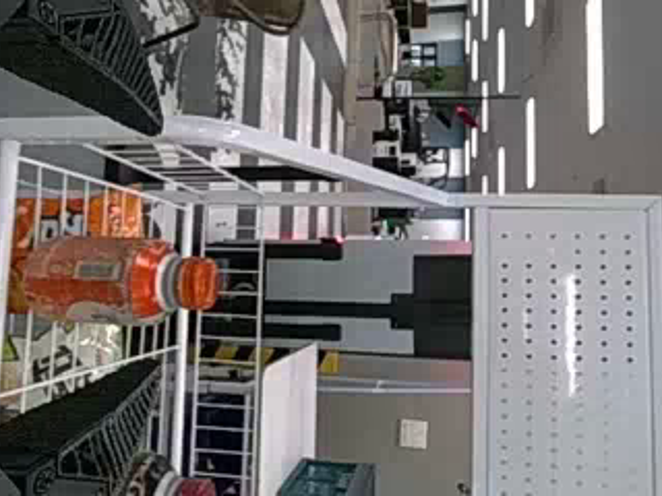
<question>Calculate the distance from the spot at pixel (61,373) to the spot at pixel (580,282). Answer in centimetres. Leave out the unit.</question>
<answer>58.4</answer>
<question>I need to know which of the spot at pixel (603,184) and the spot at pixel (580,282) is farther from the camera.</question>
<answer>spot at pixel (603,184)</answer>
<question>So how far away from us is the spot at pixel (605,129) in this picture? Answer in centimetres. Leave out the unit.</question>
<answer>352.7</answer>
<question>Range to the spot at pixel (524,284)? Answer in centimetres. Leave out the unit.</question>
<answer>47.1</answer>
